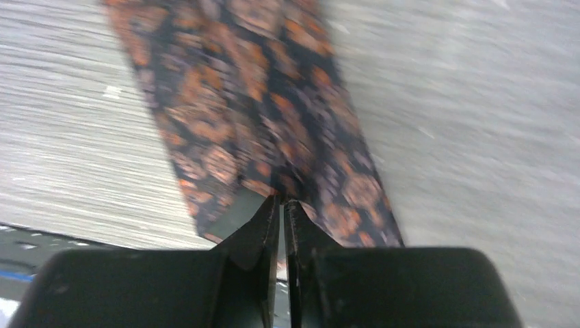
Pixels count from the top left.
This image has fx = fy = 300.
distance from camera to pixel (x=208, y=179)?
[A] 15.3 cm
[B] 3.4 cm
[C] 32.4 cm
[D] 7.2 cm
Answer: A
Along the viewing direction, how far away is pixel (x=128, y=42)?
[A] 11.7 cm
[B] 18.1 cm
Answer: A
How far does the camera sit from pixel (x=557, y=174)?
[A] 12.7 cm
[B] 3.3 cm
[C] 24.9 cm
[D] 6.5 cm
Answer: A
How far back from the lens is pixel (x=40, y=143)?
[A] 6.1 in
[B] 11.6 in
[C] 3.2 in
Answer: A
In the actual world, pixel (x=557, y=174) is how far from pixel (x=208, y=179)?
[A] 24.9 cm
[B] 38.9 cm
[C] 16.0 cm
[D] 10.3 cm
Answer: C
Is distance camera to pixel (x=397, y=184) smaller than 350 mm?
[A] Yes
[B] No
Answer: A
